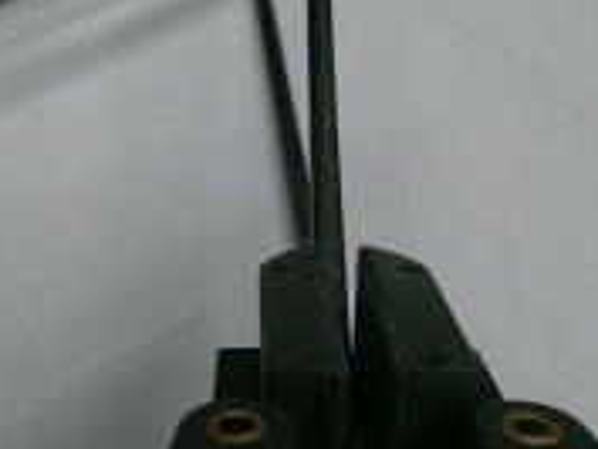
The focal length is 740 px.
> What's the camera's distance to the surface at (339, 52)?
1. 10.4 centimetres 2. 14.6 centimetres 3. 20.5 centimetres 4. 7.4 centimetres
3
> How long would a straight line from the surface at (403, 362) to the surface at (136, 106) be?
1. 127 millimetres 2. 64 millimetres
1
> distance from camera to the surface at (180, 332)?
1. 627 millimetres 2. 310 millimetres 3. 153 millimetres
3
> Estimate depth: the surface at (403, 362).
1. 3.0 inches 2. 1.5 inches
1
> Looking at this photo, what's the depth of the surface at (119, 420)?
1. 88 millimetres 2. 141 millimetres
2
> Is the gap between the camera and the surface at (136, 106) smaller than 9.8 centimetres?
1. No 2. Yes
1
